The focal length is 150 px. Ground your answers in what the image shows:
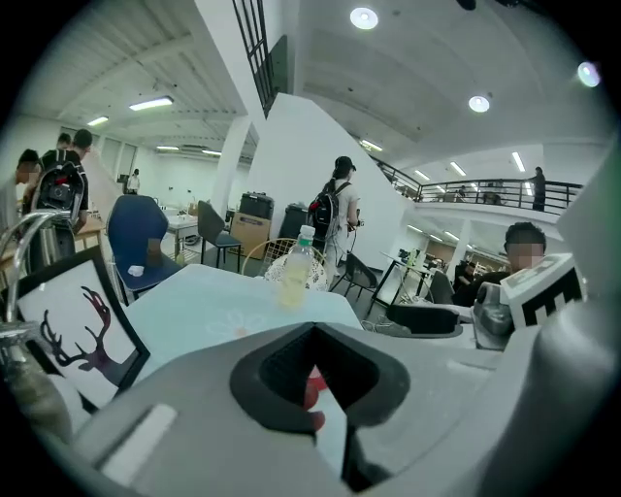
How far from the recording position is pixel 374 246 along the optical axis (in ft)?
11.192

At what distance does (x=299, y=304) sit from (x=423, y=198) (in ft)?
20.769

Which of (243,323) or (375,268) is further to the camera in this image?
(375,268)

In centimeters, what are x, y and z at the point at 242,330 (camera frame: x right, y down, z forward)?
(-15.6, 17.8, 28.3)

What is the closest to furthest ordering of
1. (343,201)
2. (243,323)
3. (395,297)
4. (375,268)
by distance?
(243,323) → (343,201) → (395,297) → (375,268)

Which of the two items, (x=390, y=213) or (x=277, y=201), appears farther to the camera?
(x=390, y=213)

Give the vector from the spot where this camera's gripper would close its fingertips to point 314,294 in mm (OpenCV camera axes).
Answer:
(1, 110, 417)

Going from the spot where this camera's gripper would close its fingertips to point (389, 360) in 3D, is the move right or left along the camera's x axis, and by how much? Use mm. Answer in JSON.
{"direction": "right", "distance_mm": 30}

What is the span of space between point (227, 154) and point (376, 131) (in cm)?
611.8

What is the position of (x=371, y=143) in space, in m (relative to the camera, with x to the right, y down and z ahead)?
(2.649, -4.855, 5.520)

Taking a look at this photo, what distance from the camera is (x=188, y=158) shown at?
11.507ft

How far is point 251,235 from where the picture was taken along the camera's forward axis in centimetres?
218.0

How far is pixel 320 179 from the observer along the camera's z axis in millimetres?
2860

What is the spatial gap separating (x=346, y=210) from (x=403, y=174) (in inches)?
192.05

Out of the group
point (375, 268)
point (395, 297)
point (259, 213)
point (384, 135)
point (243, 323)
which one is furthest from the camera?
point (384, 135)

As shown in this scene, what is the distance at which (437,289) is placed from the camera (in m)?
1.228

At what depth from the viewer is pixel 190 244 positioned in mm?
2378

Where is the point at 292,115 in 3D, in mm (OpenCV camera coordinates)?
(-430, -2917, 2484)

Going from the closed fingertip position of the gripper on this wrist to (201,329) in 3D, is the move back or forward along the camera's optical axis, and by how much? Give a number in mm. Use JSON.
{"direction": "forward", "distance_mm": 131}

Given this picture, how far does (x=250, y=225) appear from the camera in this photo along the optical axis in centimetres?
214.0

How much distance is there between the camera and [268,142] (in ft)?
8.427

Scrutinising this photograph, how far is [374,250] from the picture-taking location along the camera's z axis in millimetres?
3449

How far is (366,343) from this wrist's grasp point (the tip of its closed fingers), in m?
0.046

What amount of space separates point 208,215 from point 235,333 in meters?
1.339

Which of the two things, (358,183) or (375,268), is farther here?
(375,268)

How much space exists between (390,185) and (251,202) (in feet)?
10.143

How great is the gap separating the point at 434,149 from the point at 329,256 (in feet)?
20.746
